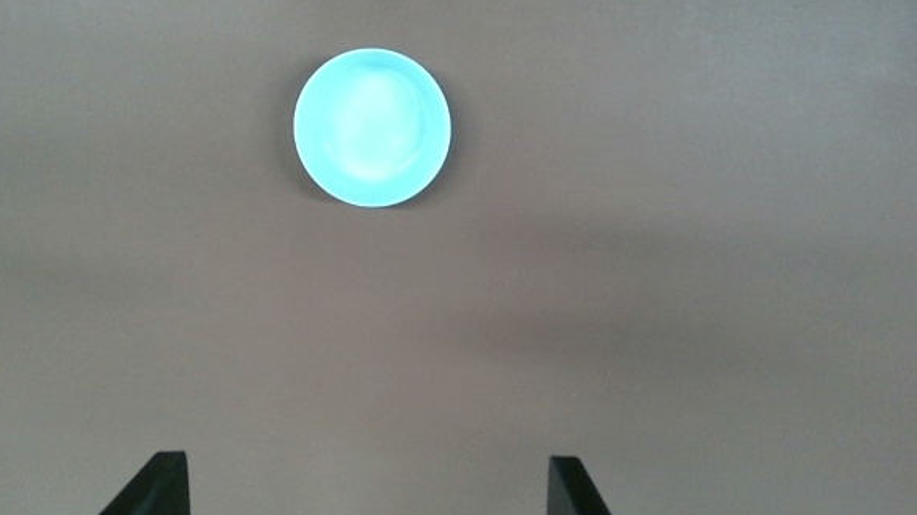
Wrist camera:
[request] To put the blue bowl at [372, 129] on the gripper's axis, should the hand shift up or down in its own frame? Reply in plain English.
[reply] To aim directly at the blue bowl at [372, 129], the end effector must shift, in its own frame, up.
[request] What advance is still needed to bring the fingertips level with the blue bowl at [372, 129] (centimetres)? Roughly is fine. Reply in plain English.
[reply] The gripper's remaining advance to be level with the blue bowl at [372, 129] is 36 centimetres.
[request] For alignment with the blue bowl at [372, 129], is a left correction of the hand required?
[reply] yes
